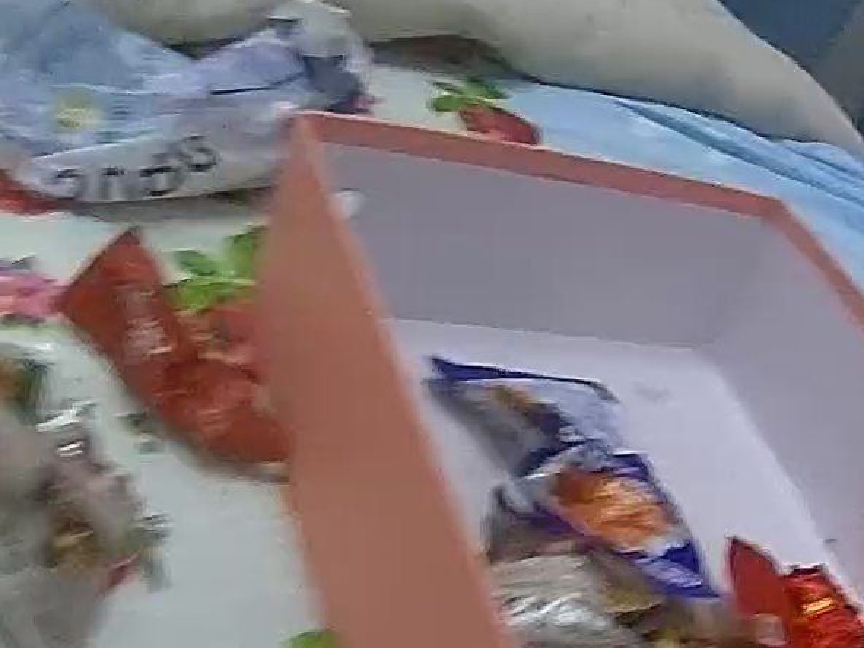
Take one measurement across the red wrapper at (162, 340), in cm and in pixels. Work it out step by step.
Actual size ≈ 12.9 cm
Opposite edges: (88, 265), (279, 460)
Size in the image = √((279 - 88)² + (460 - 265)²) = 273 px
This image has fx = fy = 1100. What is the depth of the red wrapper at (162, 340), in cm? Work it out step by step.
Distance = focal length × actual size / size in the image = 1100 × 12.9 / 273 = 52.0 cm
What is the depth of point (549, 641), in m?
0.385
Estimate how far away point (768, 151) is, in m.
0.902
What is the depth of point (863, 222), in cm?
89.7
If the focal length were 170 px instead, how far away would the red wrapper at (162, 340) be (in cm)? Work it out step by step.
Distance = focal length × actual size / size in the image = 170 × 12.9 / 273 = 8.0 cm
